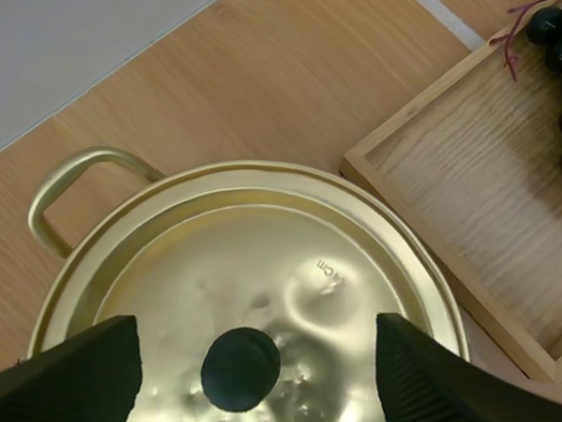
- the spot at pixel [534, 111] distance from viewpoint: 252 millimeters
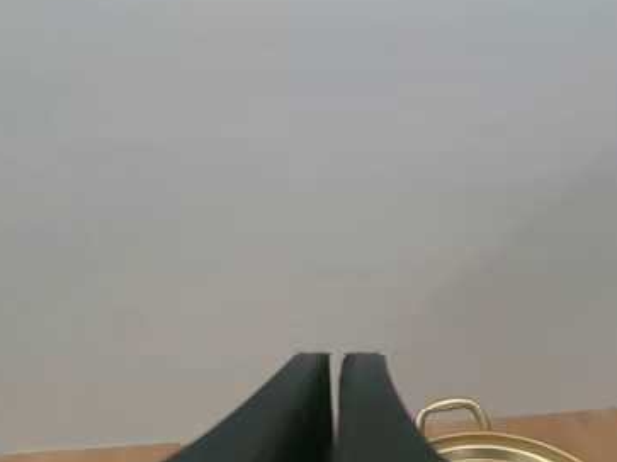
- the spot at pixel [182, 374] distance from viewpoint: 581 millimeters
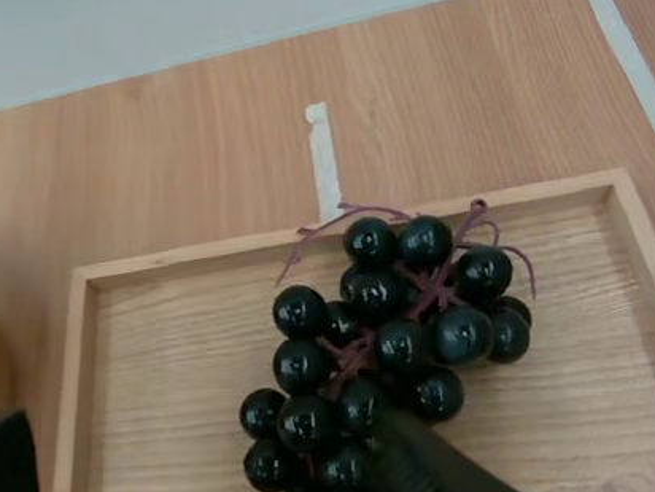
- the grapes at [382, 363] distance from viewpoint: 221 millimeters
